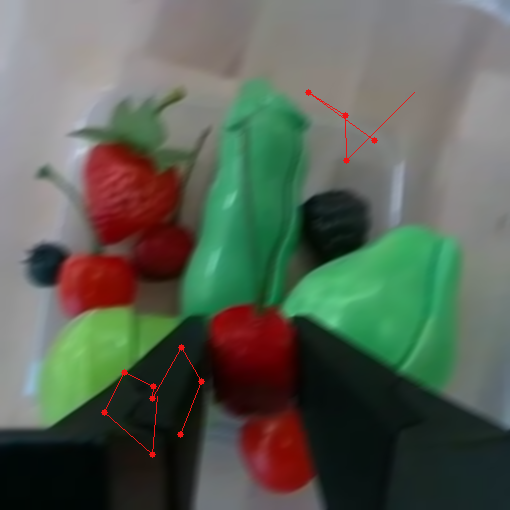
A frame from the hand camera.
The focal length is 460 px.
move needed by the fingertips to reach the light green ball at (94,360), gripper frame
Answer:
left 4.4 centimeters, down 1.5 centimeters, forward 1.4 centimeters
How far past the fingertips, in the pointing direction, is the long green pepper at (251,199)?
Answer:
about 4.3 centimeters
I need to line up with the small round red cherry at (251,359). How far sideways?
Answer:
left 0.3 centimeters
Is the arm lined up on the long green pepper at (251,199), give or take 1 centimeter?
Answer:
no
